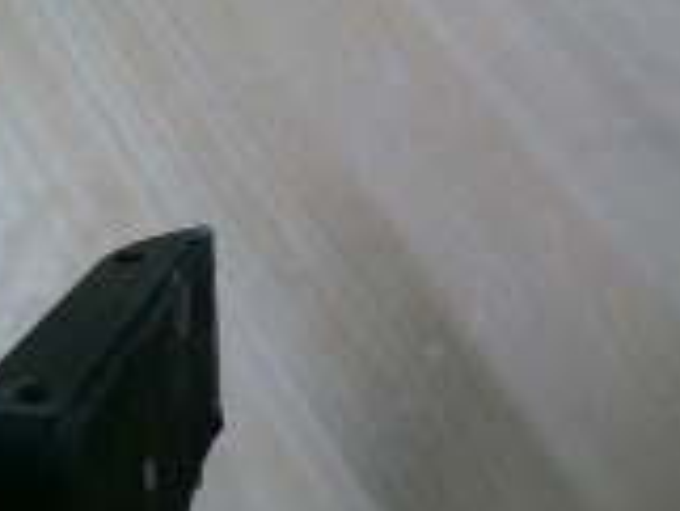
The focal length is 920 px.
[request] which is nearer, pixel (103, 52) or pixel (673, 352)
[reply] pixel (673, 352)
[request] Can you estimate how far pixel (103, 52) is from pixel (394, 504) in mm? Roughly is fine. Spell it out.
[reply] eighty-three millimetres
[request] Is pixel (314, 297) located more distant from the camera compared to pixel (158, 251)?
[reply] yes
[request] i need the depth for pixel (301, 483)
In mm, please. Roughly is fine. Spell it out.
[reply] one hundred thirty-three millimetres
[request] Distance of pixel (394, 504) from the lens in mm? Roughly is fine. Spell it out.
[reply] one hundred thirty millimetres
